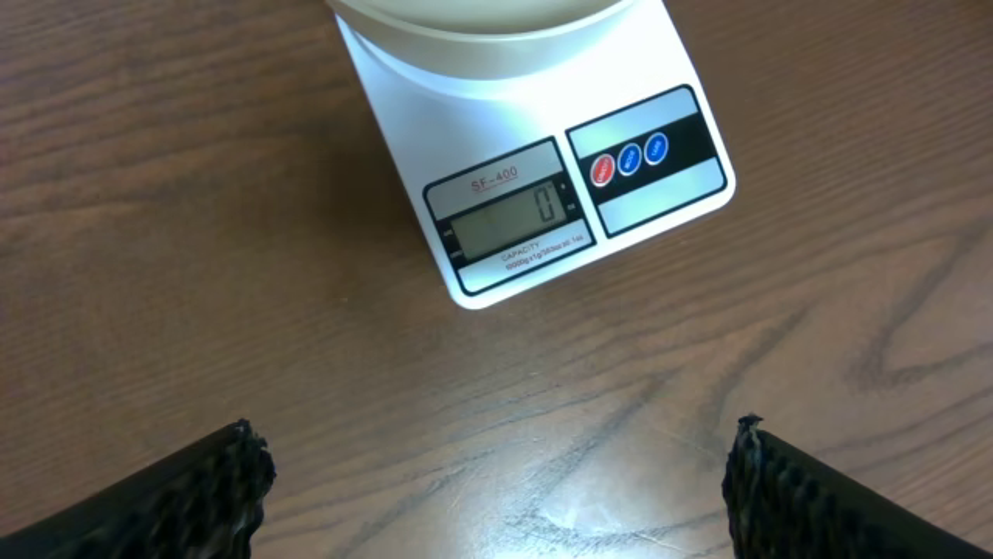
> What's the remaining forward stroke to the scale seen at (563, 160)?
The forward offset of the scale from the gripper's fingertips along the gripper's pointing direction is 6.6 inches.
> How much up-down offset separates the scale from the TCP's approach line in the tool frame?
According to the wrist camera, the scale sits relative to the claw's center line at 0.7 inches up.
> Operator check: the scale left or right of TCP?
Compared with the jaws, the scale is off to the right.
